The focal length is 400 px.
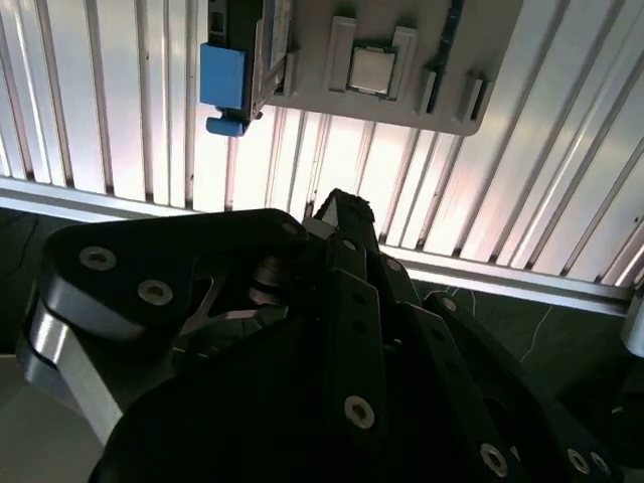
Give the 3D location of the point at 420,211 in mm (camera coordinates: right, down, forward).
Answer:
(98, -26, 393)

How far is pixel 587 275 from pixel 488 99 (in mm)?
242

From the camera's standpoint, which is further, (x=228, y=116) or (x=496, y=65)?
(x=496, y=65)

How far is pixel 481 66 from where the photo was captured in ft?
1.031

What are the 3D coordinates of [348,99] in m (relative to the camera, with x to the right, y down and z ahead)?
(0.023, -0.116, 0.330)

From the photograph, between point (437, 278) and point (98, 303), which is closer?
point (98, 303)

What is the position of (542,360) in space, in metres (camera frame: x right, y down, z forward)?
(0.922, 0.506, 1.637)

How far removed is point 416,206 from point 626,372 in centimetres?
178.8

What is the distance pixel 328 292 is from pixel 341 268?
14 millimetres

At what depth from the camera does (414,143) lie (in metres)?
0.358

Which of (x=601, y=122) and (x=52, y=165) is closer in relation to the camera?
(x=601, y=122)

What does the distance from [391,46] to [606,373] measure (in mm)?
1899

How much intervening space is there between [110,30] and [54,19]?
0.044m

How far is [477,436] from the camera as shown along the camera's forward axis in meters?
0.071

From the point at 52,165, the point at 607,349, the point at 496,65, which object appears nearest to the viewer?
the point at 496,65

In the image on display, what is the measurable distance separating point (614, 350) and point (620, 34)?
170.8 centimetres

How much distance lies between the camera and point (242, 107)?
0.191 m

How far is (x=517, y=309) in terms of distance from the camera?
1.531m

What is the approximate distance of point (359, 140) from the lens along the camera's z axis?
14.09 inches

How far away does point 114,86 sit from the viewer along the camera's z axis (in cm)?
34.3

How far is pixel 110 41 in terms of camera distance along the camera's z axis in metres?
0.325

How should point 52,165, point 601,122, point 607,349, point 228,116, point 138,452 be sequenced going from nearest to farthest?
point 138,452
point 228,116
point 601,122
point 52,165
point 607,349

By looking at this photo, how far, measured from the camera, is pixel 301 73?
0.323m
